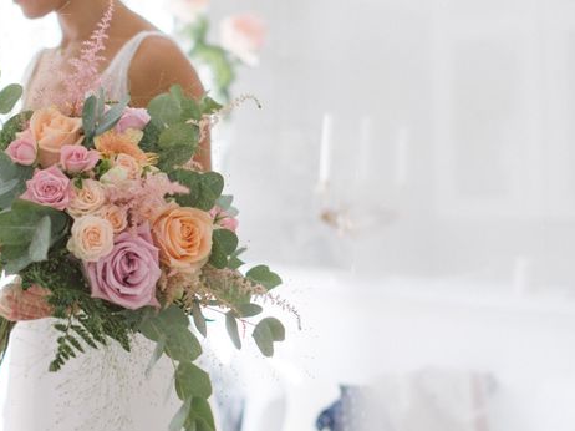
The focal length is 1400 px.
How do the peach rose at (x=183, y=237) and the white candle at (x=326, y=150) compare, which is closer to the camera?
peach rose
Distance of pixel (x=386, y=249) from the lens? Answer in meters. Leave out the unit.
3.111
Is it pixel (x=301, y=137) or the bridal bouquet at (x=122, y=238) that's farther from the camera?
pixel (x=301, y=137)
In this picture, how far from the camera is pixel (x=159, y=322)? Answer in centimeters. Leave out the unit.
187.2
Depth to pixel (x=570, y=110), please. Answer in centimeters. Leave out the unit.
277.2
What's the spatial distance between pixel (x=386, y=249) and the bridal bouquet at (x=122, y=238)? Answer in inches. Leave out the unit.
53.3
